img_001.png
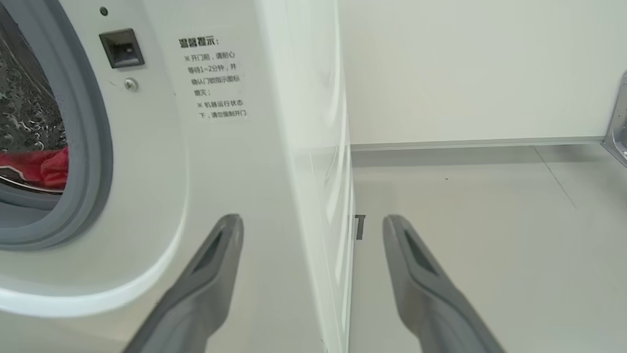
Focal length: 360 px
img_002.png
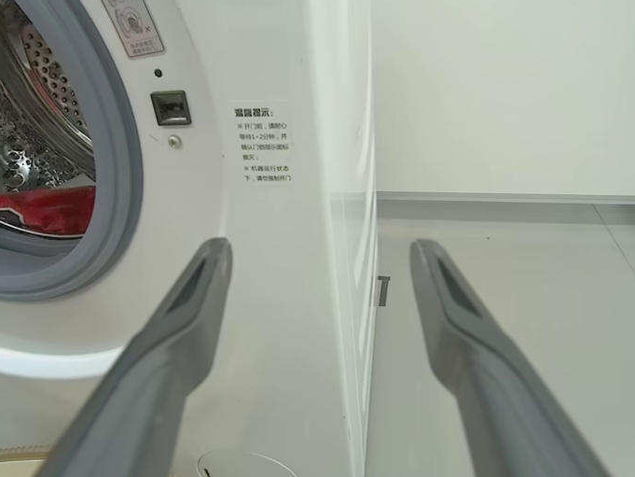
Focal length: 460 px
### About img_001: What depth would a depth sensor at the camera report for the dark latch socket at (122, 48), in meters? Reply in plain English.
Roughly 0.218 m from the viewpoint.

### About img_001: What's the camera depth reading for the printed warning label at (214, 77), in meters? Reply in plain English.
Roughly 0.203 m from the viewpoint.

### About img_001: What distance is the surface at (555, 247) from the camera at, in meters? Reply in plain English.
Estimated at 0.653 m.

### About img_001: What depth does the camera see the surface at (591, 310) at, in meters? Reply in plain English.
The depth is 0.533 m.

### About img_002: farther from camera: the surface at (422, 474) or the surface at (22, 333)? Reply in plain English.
The more distant is the surface at (422, 474).

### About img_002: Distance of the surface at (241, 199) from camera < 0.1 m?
No

